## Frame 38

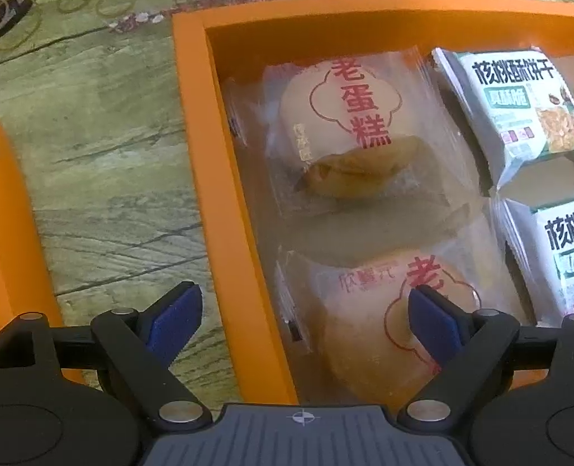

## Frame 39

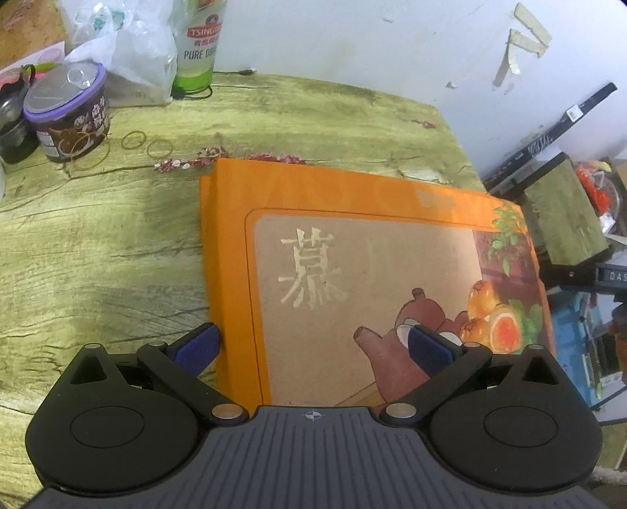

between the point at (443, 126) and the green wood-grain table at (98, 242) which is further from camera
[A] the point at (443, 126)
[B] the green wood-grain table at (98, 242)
A
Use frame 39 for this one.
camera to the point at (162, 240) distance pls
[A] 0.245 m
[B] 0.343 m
A
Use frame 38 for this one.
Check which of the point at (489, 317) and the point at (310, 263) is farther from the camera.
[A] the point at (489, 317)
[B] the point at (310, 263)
B
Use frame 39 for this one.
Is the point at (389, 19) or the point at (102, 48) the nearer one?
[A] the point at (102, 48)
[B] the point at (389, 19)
A
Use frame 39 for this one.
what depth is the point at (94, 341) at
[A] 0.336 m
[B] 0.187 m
B
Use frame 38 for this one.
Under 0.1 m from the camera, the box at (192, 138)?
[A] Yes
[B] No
B
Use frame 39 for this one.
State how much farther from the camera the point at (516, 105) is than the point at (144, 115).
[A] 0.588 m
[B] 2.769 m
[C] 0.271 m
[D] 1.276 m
C
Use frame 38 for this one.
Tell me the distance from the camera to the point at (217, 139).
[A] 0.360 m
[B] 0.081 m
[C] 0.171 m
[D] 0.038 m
C
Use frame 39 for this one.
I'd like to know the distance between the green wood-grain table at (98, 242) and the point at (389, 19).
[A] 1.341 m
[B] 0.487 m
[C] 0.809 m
B
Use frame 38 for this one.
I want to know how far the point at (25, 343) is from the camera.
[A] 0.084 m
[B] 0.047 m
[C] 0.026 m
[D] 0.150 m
A
